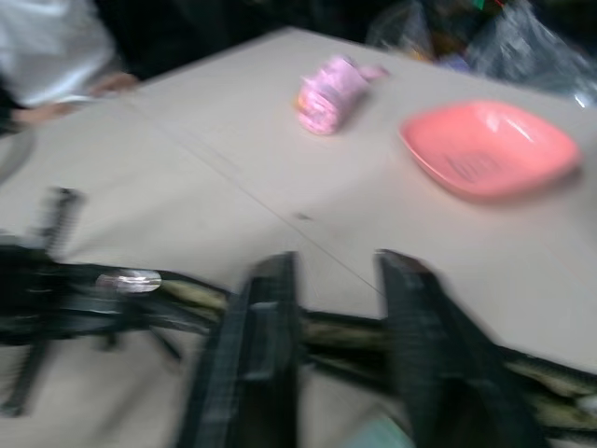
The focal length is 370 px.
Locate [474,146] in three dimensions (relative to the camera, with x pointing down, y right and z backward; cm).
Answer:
(-8.1, 19.0, -38.2)

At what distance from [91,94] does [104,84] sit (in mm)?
37

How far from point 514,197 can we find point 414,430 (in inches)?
13.24

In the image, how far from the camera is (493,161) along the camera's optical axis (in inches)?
14.34

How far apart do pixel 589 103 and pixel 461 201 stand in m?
0.60

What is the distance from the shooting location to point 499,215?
1.076 feet

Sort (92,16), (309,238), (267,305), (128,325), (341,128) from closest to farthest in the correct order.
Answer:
(267,305) → (128,325) → (309,238) → (341,128) → (92,16)

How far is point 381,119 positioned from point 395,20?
1.872 feet

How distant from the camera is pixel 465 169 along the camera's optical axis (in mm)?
363

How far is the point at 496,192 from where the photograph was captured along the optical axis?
32.6 cm

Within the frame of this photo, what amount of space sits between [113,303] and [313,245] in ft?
0.59

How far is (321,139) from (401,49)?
0.57m

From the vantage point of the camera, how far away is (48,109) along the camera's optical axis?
2.653 feet

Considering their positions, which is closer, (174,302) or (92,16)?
(174,302)

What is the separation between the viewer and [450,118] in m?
0.40

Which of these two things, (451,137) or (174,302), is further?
(451,137)

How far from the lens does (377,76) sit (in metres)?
0.52

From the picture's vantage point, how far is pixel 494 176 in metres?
0.35

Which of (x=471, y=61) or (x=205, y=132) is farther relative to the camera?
(x=471, y=61)

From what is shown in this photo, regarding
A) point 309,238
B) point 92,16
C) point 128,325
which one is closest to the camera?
point 128,325

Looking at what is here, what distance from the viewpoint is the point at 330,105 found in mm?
425

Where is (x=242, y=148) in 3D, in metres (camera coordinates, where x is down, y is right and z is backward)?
(-0.090, -0.060, -0.447)

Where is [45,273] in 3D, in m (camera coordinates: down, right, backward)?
(0.025, -0.122, -0.181)
